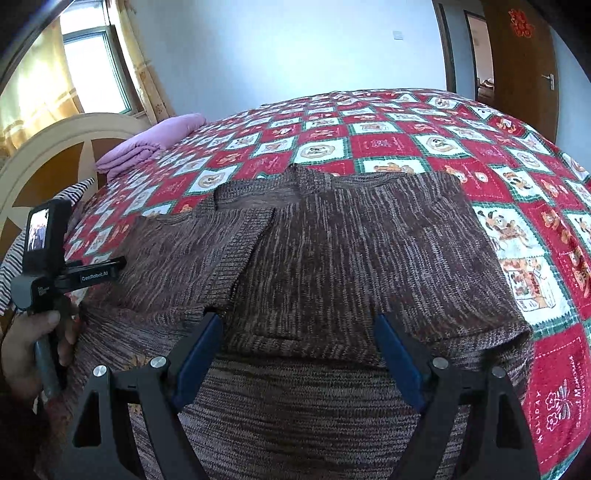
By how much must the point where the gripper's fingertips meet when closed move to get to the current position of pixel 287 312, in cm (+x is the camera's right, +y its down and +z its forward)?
(-0.7, -0.2, 0.3)

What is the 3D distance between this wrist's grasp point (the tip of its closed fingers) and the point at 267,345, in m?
0.025

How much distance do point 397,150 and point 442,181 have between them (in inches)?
4.54

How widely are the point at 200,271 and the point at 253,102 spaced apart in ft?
6.532

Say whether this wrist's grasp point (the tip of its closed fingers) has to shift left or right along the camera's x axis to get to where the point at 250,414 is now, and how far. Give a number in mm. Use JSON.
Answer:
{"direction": "left", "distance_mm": 26}

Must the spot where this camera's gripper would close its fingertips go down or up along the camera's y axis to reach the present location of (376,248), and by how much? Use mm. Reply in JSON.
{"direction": "up", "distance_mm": 40}

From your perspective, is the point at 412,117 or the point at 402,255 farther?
the point at 412,117

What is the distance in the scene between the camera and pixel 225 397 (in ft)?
0.340

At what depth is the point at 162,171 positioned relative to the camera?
52.5 cm

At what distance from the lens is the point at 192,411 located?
0.100 metres

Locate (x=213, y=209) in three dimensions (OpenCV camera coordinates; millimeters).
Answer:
(-106, -55, 267)

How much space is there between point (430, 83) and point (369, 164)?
2.092 meters

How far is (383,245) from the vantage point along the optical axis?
0.146 m

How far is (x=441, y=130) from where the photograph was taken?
0.311 meters

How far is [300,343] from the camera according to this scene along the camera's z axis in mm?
115

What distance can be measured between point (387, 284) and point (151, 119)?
71.02 inches

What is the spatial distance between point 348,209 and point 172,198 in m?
0.314

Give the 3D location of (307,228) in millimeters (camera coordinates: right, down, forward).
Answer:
(8, -20, 178)

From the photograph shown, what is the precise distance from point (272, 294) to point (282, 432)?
0.086 meters

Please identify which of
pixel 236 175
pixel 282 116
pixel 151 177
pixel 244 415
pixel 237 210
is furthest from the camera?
pixel 282 116

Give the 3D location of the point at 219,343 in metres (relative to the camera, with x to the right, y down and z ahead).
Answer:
(-0.038, 0.043, 0.098)

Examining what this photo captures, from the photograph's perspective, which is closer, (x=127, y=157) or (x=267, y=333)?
(x=267, y=333)

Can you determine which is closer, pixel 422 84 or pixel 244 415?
pixel 244 415

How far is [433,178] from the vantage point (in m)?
0.176

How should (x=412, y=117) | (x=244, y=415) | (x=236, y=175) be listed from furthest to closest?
(x=412, y=117)
(x=236, y=175)
(x=244, y=415)

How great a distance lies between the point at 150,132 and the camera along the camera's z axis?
788mm

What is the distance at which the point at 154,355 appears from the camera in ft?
0.441
